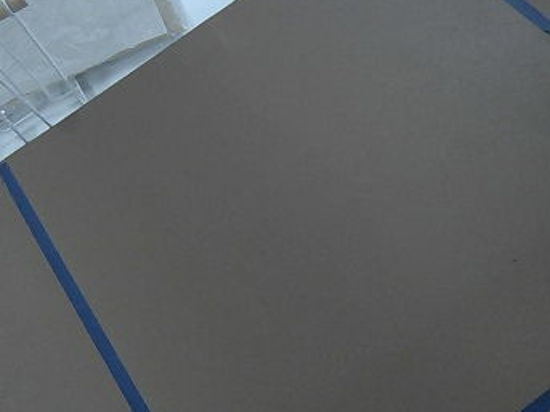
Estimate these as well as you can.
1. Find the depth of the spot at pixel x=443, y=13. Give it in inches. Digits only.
23.4
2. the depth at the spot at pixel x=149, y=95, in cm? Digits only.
61.6
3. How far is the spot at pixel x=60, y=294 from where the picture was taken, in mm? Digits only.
551
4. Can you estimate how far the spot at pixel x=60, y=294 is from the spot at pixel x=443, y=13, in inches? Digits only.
14.4
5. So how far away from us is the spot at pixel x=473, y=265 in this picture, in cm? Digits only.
49.8
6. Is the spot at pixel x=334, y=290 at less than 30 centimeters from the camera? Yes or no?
no
